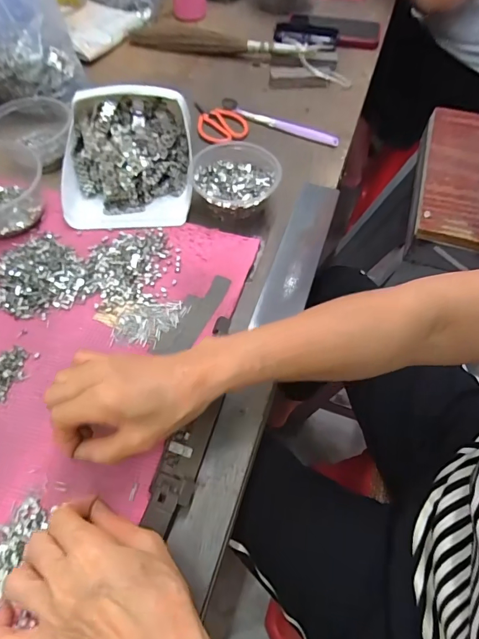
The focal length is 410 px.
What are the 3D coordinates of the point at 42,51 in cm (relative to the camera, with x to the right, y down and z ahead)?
(-26.5, -35.7, 55.7)

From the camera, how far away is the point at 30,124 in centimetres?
58.2

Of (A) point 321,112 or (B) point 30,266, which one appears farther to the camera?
(A) point 321,112

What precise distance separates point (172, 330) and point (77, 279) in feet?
0.391

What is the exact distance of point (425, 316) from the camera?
0.333 meters

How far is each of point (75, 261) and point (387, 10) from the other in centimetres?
81.9

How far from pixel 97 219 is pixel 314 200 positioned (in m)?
0.262

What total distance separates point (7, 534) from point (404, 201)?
2.820 feet

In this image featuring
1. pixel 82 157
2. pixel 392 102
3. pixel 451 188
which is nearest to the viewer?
pixel 82 157

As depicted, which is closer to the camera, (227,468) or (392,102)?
(227,468)

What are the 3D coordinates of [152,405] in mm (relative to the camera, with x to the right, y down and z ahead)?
(-61, 60, 279)

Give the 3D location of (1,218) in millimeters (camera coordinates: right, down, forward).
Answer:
(-263, -110, 451)

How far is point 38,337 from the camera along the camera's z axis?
398 mm

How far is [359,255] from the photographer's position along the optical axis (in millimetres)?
979

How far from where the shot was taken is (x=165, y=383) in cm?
28.5

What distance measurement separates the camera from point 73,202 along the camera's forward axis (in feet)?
1.588

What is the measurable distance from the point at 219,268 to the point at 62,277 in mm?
166

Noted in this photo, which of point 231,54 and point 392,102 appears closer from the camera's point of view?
point 231,54

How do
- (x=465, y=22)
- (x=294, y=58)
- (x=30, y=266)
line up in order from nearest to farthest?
(x=30, y=266) < (x=294, y=58) < (x=465, y=22)

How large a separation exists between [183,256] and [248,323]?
10.8 centimetres

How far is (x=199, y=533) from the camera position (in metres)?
0.321

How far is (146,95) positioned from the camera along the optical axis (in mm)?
495

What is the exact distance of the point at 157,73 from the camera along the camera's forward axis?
0.715 metres
